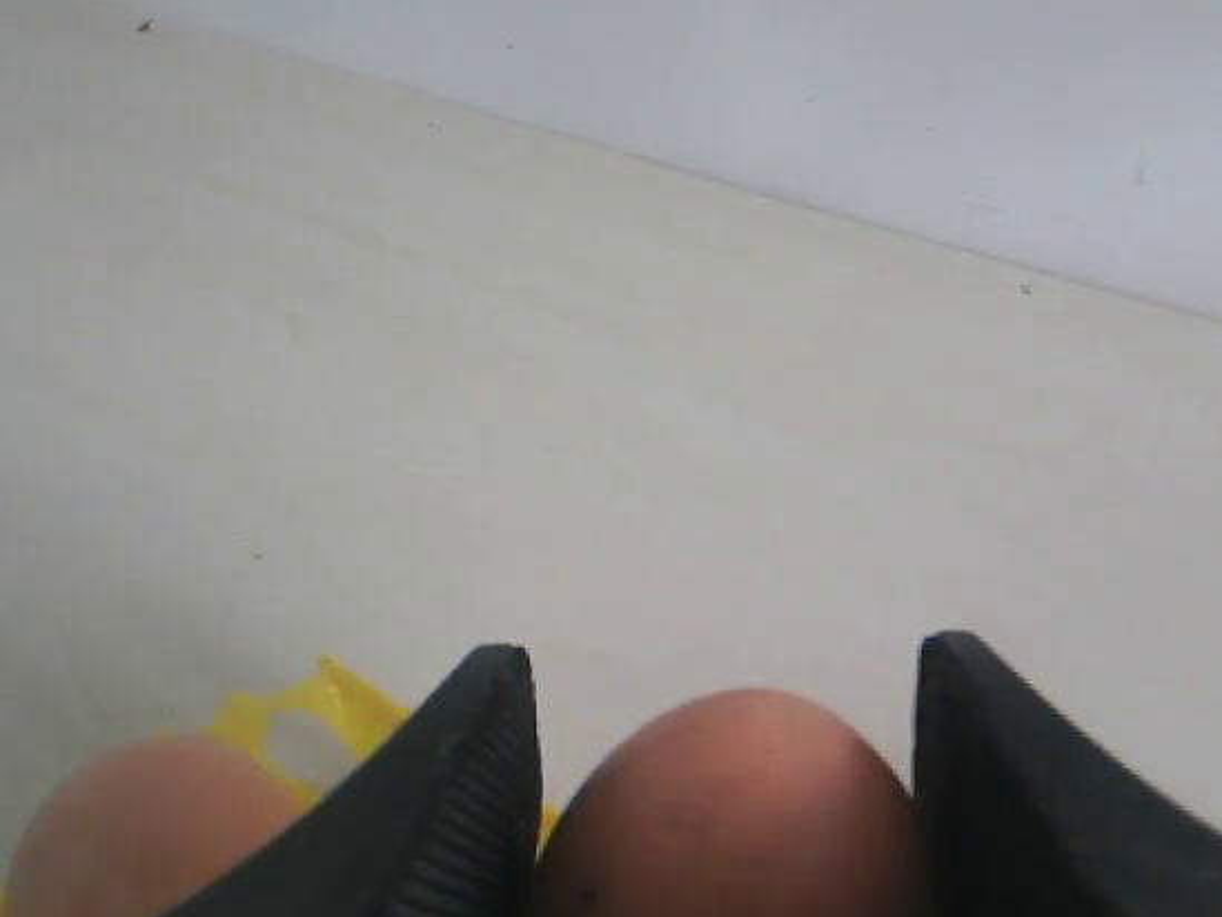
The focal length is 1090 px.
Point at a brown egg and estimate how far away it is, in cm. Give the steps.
Location: (735, 853)
Edges: (550, 841), (918, 841)
Apparent size = 918 − 550 = 368 px
Physical size ≈ 3.2 cm
Distance = focal length × physical size ÷ apparent size = 1090 × 3.2 ÷ 368 = 9.5 cm
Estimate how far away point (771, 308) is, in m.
0.370
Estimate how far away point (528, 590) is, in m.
0.282
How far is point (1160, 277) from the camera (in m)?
0.361
